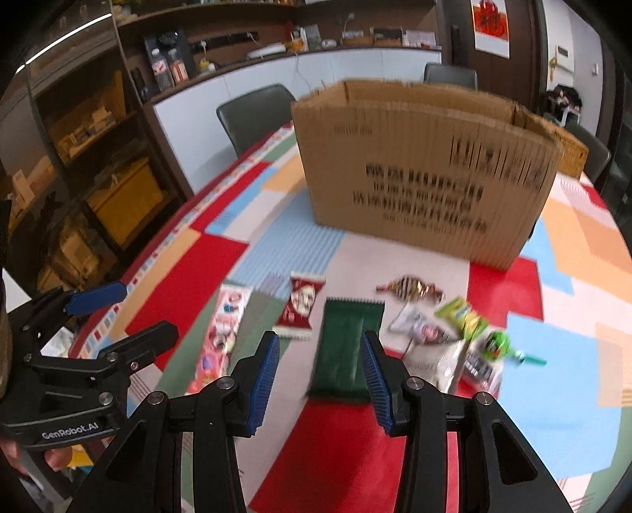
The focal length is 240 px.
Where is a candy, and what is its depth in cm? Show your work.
Pixel: (292, 324)
Endpoints: (290, 337), (307, 274)
Apparent size = sqrt((307 - 290)^2 + (337 - 274)^2) = 65 px
Actual size ≈ 5.8 cm
Distance = focal length * actual size / apparent size = 240 * 5.8 / 65 = 21.4 cm
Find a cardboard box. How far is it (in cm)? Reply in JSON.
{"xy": [450, 170], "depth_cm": 15.6}
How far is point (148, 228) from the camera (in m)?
0.88
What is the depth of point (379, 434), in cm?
14.4
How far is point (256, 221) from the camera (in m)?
0.32
